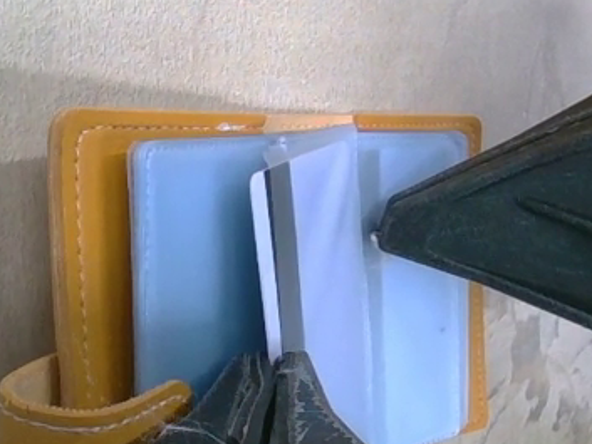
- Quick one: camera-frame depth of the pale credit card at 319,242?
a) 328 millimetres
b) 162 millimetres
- b) 162 millimetres
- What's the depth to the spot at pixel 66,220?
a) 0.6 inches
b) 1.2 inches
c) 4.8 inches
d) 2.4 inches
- c) 4.8 inches
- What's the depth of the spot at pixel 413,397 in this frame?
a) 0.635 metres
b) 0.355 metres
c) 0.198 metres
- c) 0.198 metres
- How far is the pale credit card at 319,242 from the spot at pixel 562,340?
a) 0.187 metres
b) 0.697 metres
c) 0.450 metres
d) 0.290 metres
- a) 0.187 metres
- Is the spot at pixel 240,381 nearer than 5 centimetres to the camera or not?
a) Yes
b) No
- b) No
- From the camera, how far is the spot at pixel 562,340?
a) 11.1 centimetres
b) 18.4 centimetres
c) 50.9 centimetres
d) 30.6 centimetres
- d) 30.6 centimetres
